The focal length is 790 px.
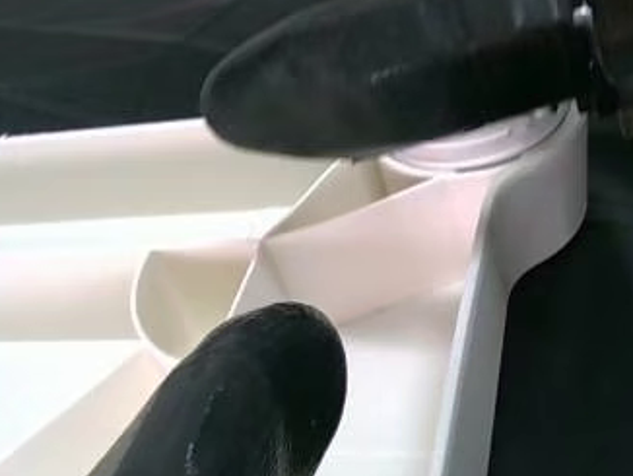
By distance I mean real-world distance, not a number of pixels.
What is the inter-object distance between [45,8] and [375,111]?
408mm

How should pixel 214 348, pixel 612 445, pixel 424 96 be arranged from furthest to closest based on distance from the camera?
pixel 612 445, pixel 424 96, pixel 214 348

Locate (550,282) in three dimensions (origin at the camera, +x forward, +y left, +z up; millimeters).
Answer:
(222, -68, -13)

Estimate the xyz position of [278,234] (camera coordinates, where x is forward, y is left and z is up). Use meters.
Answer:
(0.202, 0.009, 0.001)

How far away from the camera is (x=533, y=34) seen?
0.124 metres

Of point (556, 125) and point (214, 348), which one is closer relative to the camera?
point (214, 348)

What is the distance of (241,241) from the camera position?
20.5 centimetres

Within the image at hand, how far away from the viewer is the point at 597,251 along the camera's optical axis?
0.227m

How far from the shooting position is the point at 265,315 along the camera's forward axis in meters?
0.096

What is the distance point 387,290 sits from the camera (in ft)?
0.708

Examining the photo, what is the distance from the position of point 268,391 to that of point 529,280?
0.162 meters

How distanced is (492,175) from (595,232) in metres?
0.059

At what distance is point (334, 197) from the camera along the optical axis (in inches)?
8.13

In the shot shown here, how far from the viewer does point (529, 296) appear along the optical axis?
8.68 inches

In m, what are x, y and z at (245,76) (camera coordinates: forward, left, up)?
(0.140, 0.012, 0.027)

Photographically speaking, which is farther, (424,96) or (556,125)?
(556,125)

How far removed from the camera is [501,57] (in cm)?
12.6

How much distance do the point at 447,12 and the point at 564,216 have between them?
0.328 ft

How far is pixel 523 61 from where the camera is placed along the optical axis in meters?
0.127

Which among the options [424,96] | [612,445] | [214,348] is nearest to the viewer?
[214,348]

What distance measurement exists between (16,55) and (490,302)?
0.340 metres
